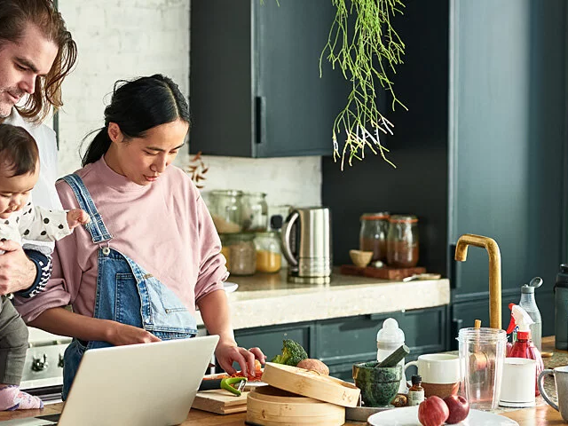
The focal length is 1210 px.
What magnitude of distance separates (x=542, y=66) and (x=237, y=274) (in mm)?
1616

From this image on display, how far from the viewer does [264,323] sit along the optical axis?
4194 mm

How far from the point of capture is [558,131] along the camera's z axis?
17.4ft

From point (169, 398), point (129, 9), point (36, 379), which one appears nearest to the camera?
point (169, 398)

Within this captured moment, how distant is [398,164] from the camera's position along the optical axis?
16.6 feet

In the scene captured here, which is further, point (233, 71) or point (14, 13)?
point (233, 71)

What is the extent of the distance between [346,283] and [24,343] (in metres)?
2.33

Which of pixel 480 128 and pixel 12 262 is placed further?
pixel 480 128

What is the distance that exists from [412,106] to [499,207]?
1.83 feet

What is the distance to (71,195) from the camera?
8.47 ft

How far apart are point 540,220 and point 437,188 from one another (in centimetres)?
62

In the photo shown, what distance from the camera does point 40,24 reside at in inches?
91.4

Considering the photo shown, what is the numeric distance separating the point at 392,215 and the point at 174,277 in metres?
2.51

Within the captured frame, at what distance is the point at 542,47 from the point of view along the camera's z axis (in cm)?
519

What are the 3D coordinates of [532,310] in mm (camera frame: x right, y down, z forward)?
(555, 217, 2736)

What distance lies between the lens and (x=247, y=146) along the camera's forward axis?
4.62 m

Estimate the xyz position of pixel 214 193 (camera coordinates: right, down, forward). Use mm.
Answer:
(-280, -80, 4844)

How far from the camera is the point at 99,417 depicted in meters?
2.10

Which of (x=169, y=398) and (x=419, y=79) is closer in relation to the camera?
(x=169, y=398)

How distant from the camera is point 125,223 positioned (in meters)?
2.62

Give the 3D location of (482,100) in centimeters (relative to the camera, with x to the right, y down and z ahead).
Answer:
(81, -46, 497)

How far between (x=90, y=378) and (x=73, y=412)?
8 cm

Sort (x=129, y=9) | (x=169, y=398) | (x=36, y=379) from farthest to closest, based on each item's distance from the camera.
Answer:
(x=129, y=9) > (x=36, y=379) > (x=169, y=398)
